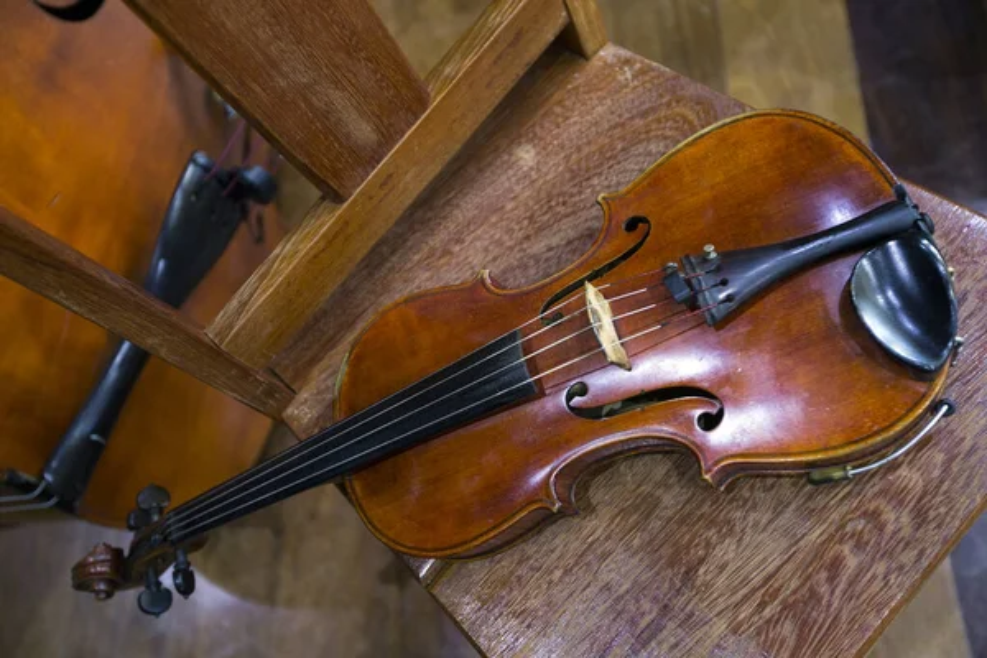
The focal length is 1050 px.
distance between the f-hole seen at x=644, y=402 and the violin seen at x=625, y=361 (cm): 2.6
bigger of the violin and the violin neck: violin
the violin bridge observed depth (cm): 58.2
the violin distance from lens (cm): 57.9
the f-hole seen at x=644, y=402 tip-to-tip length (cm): 8.7
